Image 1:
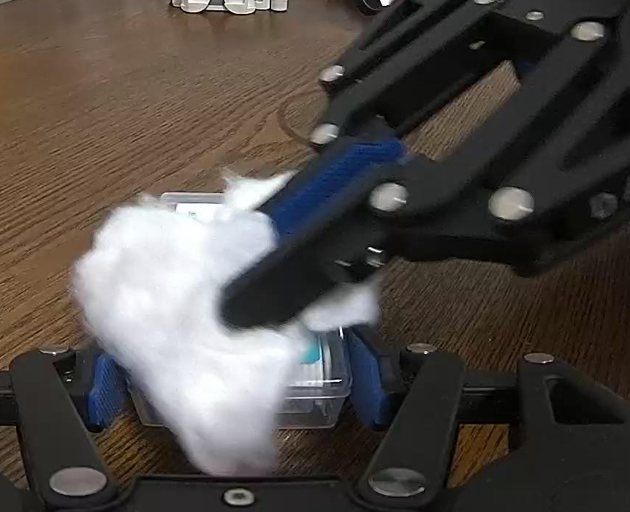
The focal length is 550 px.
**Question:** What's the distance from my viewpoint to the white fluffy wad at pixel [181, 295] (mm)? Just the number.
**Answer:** 117

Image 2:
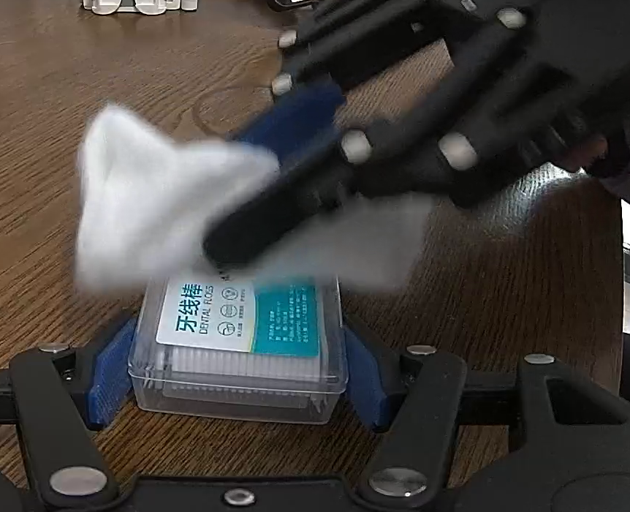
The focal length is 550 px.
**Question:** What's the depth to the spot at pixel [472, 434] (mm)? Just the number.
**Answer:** 155

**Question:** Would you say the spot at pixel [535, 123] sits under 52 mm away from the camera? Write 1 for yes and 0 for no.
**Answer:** 0

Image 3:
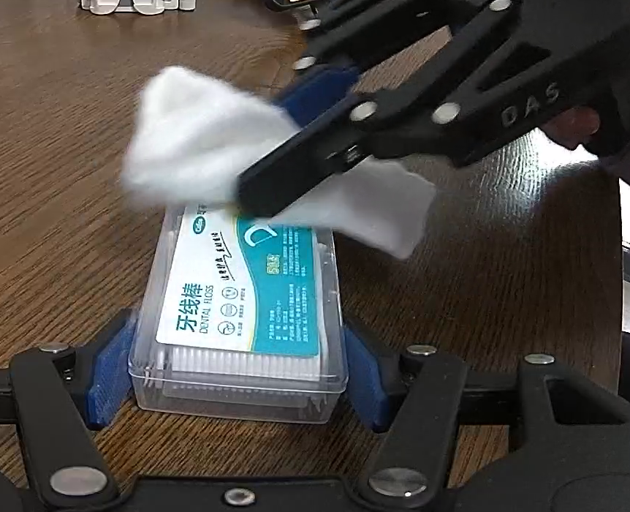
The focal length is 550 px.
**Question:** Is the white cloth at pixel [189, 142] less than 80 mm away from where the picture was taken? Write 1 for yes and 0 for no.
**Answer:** 0

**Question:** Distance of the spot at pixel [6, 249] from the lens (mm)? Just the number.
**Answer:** 184

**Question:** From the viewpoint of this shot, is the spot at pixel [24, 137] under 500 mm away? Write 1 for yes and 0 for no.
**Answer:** 1

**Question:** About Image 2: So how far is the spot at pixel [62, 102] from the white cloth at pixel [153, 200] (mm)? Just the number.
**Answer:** 183

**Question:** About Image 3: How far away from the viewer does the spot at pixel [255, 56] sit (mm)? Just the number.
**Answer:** 358

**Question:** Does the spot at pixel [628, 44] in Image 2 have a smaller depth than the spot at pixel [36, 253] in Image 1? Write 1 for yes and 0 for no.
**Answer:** 1

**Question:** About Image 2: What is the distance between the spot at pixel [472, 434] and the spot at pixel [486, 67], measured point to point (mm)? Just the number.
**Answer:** 106

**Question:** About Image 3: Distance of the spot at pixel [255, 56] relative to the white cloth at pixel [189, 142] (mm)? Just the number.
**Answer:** 221

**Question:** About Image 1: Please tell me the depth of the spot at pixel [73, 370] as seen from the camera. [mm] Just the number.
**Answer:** 106

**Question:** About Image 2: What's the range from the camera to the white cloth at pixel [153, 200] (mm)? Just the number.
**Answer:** 138

